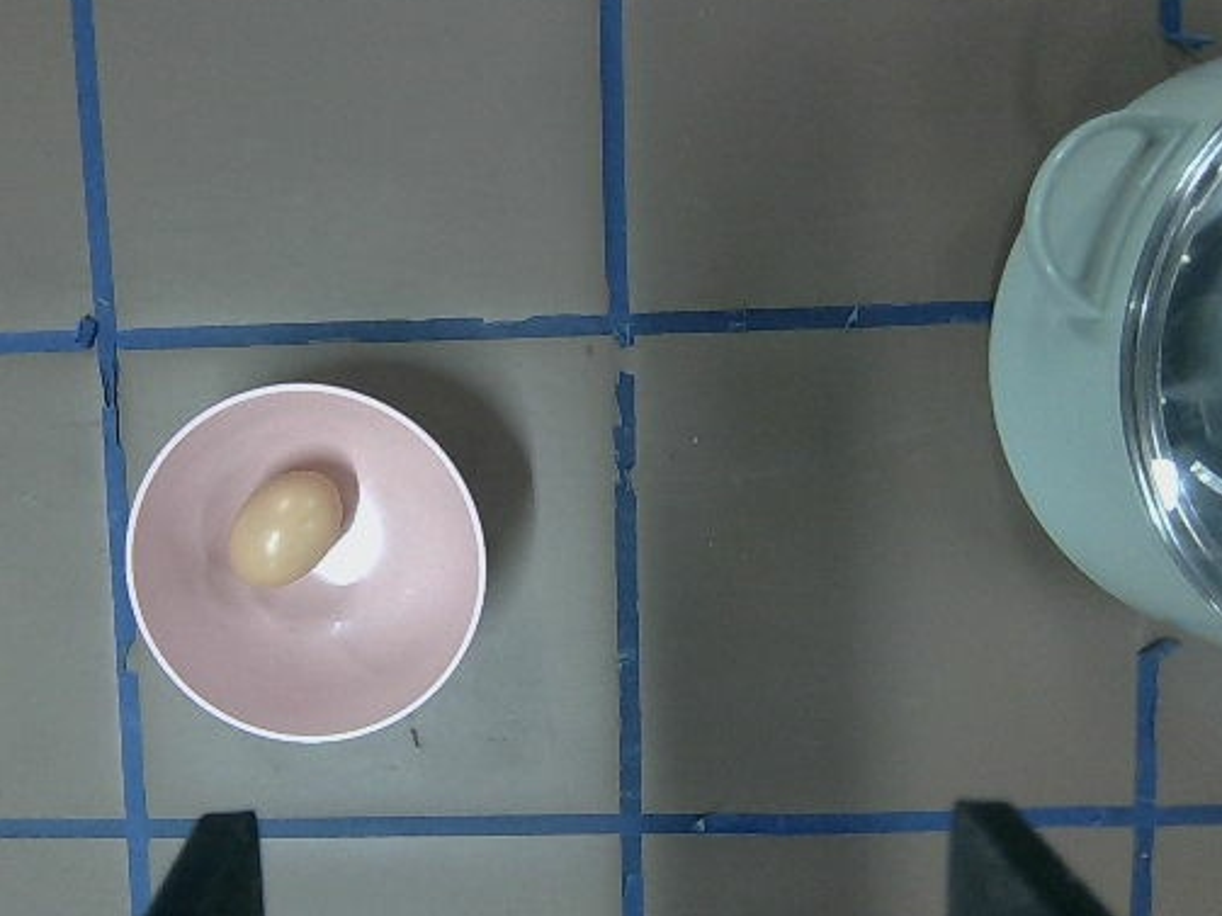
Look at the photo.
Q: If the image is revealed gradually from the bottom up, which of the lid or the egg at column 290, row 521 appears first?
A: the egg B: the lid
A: A
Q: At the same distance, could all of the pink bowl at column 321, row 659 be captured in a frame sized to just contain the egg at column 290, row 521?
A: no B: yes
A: A
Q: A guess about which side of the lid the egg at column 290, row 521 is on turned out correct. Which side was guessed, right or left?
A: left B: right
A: A
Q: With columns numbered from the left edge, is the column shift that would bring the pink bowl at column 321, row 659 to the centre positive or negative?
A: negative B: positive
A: B
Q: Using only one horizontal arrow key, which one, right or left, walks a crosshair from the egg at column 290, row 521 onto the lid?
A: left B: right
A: B
